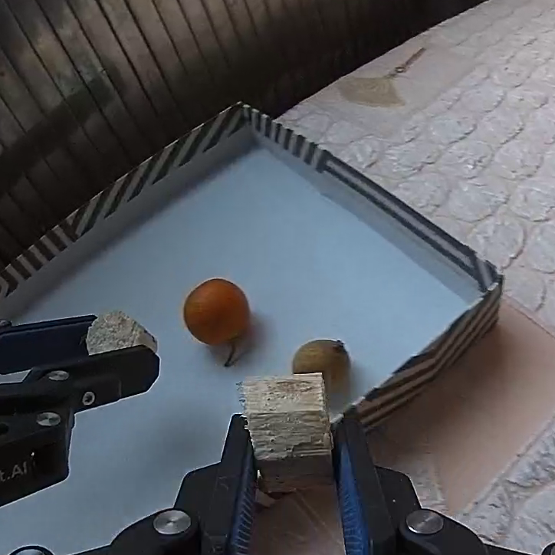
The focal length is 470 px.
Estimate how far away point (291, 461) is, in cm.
10.8
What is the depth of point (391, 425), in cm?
19.4
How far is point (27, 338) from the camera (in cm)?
17.1
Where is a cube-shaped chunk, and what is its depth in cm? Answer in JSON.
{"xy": [288, 428], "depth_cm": 11.0}
